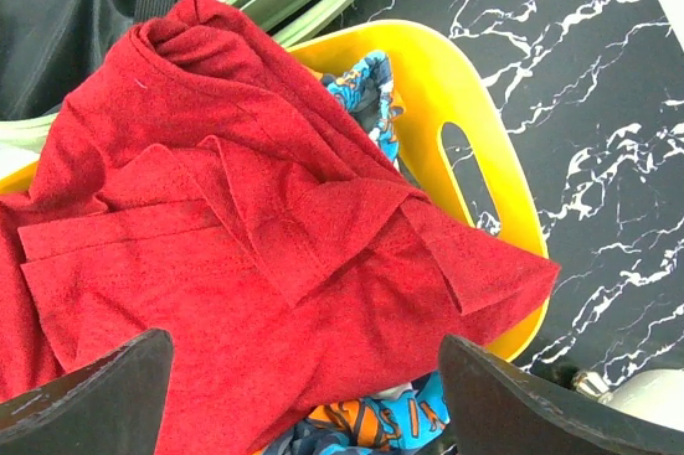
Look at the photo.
[request] How much approach distance remains between the fingertips and the tray located at (x=478, y=120) in cm? Tell me briefly.
[reply] Roughly 17.4cm.
[request] gripper pushed 20cm where it points... still short of the red shirt located at (x=216, y=218)? Yes or no?
[reply] No.
[request] remaining gripper advance to the blue-and-orange patterned cloth located at (x=368, y=435) in cm? Tell me briefly.
[reply] 1.9cm in the pointing direction.
[request] With a tolerance of 3.8cm, is the gripper pointed at the red shirt located at (x=216, y=218)? Yes or no?
[reply] No.
